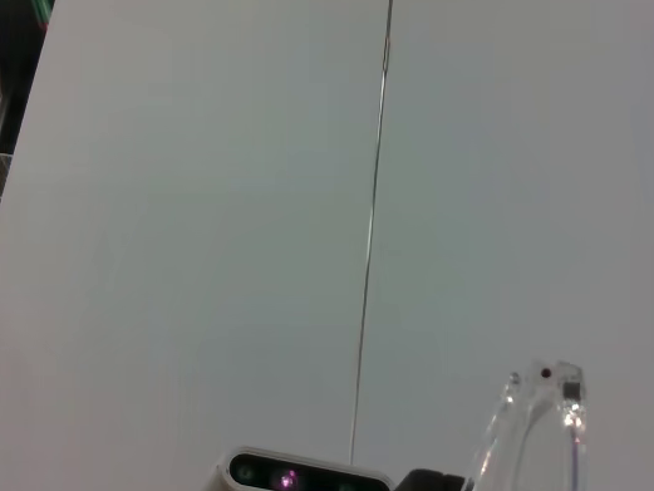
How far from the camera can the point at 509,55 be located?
87.5 cm

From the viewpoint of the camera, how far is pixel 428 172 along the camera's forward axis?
2.699 feet

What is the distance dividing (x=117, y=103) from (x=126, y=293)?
21.1 centimetres

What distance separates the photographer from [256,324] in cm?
75.6

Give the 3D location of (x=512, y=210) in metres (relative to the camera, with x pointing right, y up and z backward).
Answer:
(0.198, 0.037, -0.816)

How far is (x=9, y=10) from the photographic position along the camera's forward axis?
10.849 ft

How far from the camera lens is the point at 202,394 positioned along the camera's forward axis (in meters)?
0.731

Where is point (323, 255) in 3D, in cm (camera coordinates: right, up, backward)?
(-0.4, -1.0, -78.4)

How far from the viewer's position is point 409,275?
30.88 inches

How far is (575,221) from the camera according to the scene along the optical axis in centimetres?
81.8

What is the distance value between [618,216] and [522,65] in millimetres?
200

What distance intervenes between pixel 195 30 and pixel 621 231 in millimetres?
513

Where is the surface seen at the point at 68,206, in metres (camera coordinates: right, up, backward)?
(-0.266, 0.040, -0.782)

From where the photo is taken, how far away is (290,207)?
79.8 centimetres

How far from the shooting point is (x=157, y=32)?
0.850m

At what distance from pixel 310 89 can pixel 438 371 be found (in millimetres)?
335

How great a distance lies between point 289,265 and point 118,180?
0.200 meters

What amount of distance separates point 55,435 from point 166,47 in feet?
1.397
